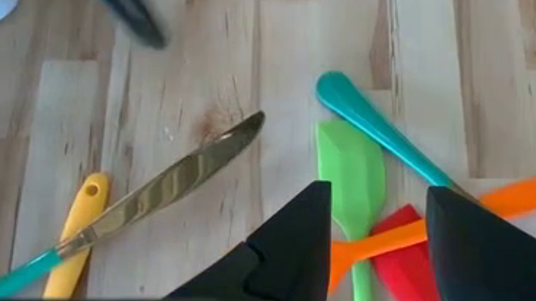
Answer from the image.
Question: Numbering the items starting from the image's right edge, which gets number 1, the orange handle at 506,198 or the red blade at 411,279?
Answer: the orange handle

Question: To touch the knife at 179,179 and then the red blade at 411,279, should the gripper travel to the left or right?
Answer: right

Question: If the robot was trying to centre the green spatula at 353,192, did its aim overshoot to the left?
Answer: yes

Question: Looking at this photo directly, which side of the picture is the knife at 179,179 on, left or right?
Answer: left

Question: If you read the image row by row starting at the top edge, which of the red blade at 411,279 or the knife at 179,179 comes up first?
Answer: the knife

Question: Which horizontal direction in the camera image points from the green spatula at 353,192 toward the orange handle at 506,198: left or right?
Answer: right

